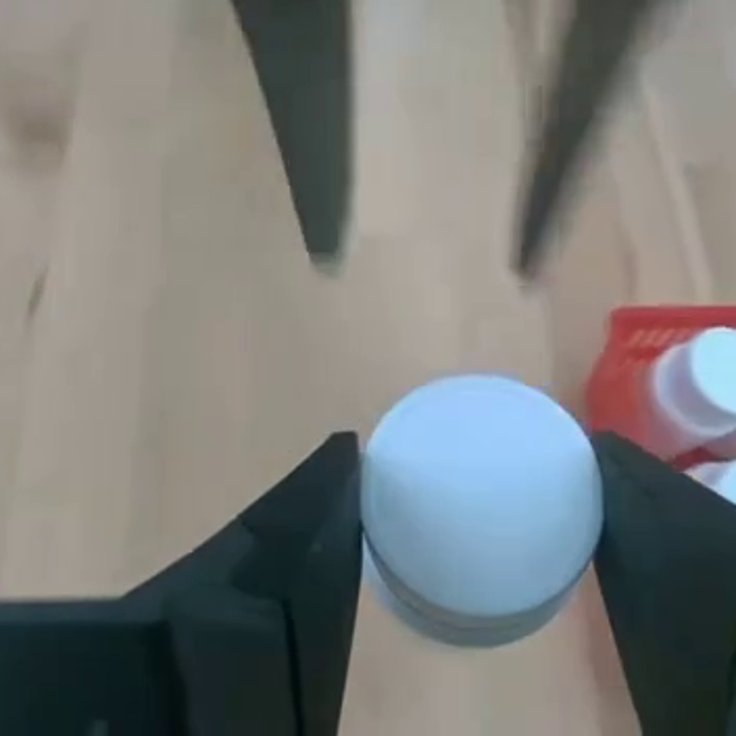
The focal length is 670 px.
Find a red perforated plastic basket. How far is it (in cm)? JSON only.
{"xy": [649, 328], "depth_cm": 28.4}
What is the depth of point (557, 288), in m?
0.340
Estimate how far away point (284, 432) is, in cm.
29.1
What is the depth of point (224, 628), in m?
0.052
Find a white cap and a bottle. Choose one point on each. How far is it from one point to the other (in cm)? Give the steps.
White cap: at (482, 516), depth ≈ 9.4 cm
Bottle: at (714, 374), depth ≈ 25.2 cm
Gap across the image ≈ 11.0 cm
Depth gap = 25.2 - 9.4 = 15.8 cm
Straight-line distance = √(gap across the image² + depth gap²) = √(11.0² + 15.8²) = 19.3 cm
